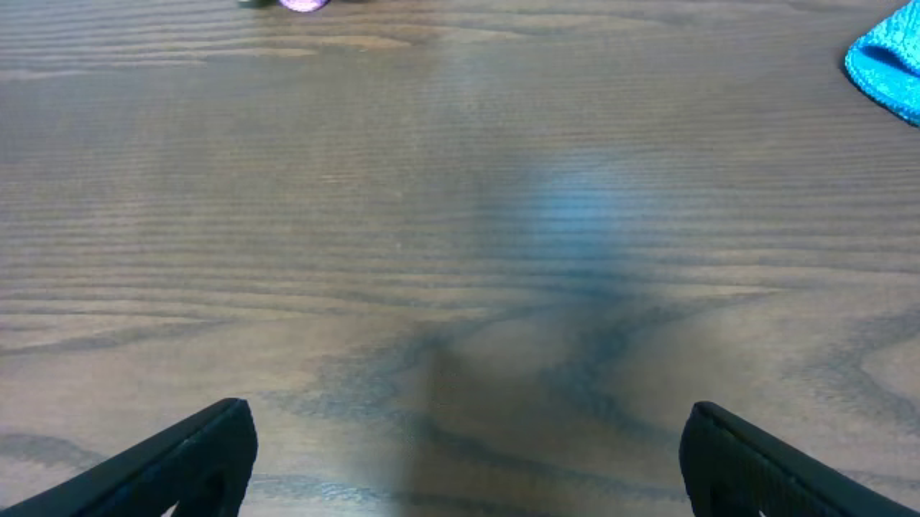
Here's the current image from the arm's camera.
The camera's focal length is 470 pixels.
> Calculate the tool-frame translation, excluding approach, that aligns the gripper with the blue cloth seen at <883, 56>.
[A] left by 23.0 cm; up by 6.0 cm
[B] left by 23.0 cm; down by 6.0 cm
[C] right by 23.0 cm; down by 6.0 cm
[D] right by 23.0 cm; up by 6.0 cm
[D]
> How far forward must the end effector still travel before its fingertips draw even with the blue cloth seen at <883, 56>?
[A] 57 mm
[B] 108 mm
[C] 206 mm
[C]
